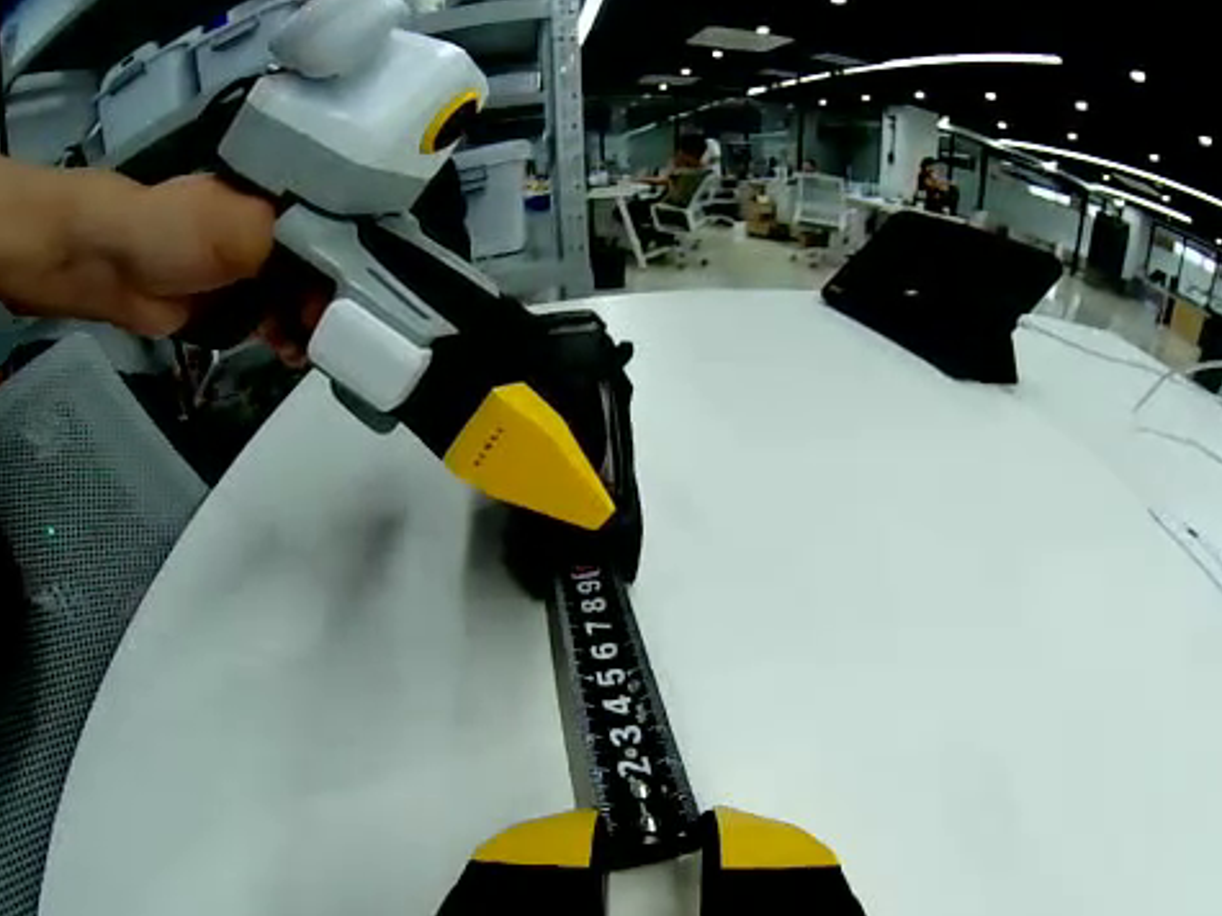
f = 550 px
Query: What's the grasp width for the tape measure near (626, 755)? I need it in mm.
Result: 24 mm
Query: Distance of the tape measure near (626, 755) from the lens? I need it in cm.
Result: 12.3 cm
